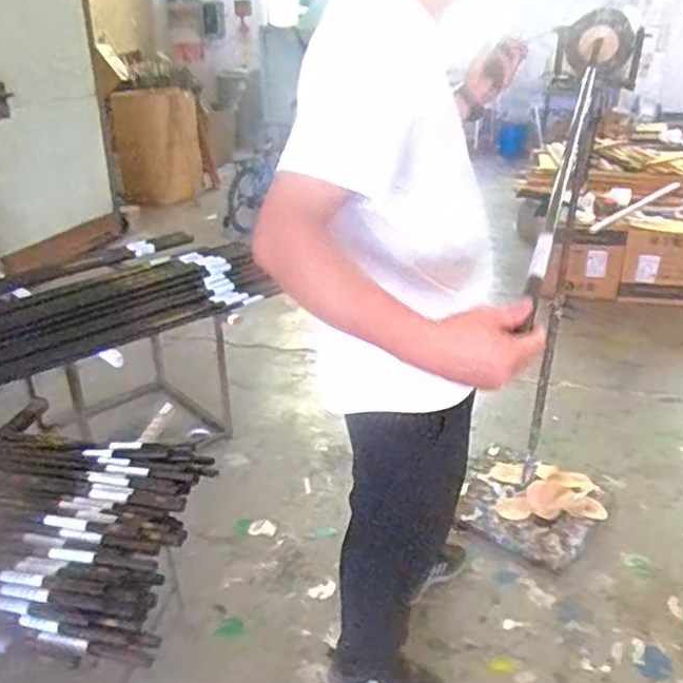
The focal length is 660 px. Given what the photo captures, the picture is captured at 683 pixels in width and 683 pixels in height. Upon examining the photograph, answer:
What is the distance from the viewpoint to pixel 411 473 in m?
1.22

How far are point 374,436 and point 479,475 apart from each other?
1.04 m

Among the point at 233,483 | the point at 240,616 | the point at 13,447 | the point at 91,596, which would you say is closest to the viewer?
the point at 91,596

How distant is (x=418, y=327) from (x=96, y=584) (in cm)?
74.2

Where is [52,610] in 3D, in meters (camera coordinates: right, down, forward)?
(-0.463, 0.431, 1.063)

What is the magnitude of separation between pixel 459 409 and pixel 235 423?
137.0 centimetres

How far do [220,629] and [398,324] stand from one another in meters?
1.27

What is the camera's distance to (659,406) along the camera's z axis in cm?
250.7

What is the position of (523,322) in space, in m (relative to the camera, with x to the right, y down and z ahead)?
(0.193, -0.021, 0.699)

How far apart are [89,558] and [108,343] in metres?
0.97

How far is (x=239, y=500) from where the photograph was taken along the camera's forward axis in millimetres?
2103

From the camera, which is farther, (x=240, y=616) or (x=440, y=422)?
(x=240, y=616)

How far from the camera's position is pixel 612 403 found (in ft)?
8.12

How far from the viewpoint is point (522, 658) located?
159.8 centimetres

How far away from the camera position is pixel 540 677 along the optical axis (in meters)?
1.55

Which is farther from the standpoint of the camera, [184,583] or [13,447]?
[184,583]

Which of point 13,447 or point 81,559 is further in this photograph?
point 13,447

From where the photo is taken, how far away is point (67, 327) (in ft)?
6.35

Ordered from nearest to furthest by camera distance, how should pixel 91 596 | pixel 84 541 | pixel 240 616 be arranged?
pixel 91 596
pixel 84 541
pixel 240 616

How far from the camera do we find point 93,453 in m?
1.37

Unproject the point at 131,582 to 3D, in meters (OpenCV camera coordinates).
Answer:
(-0.351, 0.402, 1.106)

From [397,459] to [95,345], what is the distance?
113.8 cm

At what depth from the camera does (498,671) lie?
1552mm
